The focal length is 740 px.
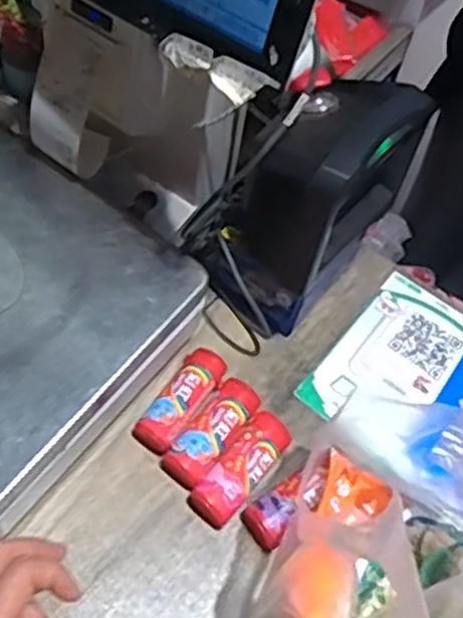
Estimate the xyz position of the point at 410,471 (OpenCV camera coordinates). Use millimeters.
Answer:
(126, 112, 590)

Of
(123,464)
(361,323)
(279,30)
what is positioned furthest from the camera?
(361,323)

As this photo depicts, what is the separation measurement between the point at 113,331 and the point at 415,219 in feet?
2.625

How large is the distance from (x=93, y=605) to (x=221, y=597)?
94 millimetres

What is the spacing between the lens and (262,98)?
2.205ft

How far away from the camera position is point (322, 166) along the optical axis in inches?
21.04

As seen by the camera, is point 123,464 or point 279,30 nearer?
point 279,30

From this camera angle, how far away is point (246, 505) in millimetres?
632

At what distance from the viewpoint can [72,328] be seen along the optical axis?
590 millimetres

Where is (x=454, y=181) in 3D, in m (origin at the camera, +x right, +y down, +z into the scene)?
(0.342, -0.202, 1.186)

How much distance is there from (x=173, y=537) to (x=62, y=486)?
0.096 metres

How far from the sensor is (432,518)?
23.57 inches

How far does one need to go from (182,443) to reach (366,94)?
0.315 metres

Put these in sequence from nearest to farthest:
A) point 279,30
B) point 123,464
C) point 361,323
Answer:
point 279,30
point 123,464
point 361,323

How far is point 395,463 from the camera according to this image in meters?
0.595

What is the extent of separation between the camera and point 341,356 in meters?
0.715

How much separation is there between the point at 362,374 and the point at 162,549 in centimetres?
23.2

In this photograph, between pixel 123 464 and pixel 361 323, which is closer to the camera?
pixel 123 464

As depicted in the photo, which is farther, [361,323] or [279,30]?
[361,323]

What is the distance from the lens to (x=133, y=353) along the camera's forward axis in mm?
586

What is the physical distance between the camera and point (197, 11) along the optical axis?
1.454 feet

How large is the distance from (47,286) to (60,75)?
17.6 centimetres

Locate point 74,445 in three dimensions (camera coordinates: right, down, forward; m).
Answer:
(-0.121, 0.102, 0.585)
